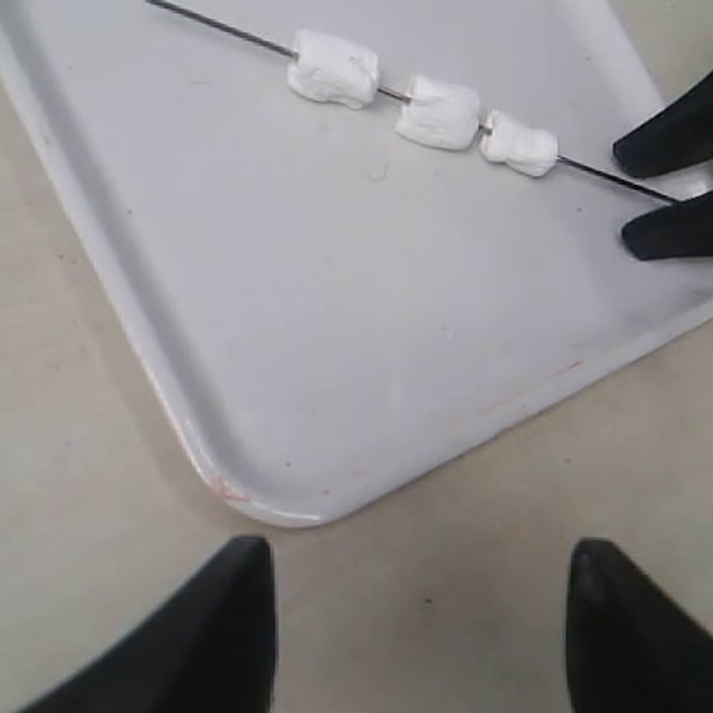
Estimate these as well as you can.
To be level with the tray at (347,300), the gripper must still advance 150 mm.
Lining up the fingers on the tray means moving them 23 mm left and 2 mm up.
